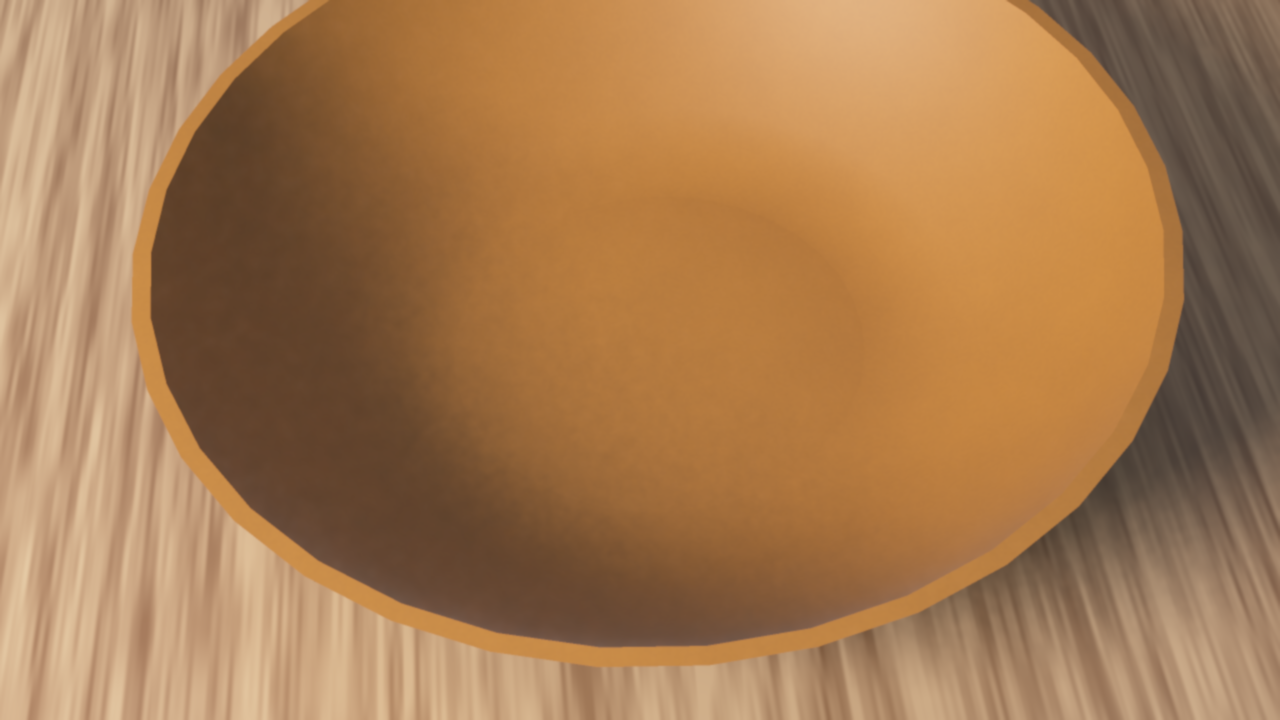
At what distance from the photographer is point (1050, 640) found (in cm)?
27.9

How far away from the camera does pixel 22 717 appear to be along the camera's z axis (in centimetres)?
27.7

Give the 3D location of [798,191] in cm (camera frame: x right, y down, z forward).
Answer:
(3.1, -3.3, 33.8)

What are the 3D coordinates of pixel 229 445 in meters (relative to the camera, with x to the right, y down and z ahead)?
(-0.064, 0.013, 0.271)

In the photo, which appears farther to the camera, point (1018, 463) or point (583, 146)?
point (583, 146)

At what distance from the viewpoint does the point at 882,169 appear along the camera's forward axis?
333 mm

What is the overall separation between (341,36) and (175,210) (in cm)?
5.3

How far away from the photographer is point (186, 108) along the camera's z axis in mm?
366

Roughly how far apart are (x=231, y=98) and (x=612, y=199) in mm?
74

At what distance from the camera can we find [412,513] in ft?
0.939

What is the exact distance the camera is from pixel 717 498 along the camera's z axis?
29.4 cm

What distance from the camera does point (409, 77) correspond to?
0.337 metres

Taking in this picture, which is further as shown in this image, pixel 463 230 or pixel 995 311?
pixel 463 230

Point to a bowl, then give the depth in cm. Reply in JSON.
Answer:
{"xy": [656, 309], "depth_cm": 32.1}

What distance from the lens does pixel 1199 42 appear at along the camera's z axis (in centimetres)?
36.8

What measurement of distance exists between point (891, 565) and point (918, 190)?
89 mm

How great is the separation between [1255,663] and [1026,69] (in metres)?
0.112

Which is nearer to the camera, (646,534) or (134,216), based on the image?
(646,534)
